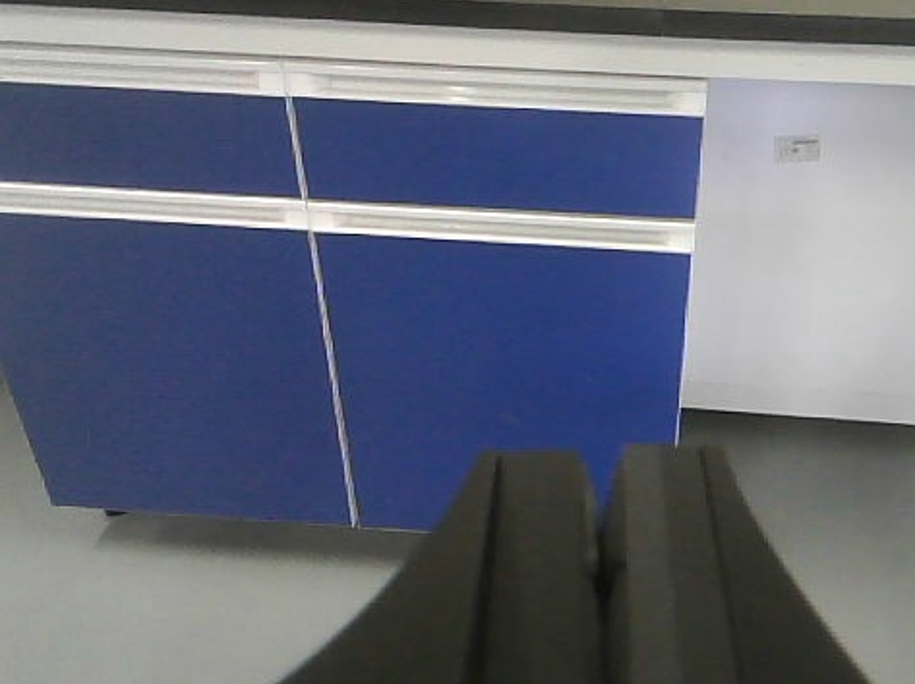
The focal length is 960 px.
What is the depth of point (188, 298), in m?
1.037
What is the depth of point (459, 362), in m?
1.049
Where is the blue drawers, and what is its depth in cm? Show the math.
Location: (484, 155)
Edge pixels: (304, 149), (696, 168)
Apparent span = √((696 - 304)² + (168 - 149)²) = 392 px
Real span ≈ 37.9 cm
Distance = focal length × real span / apparent span = 960 × 37.9 / 392 = 92.8 cm
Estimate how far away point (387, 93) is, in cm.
89.3
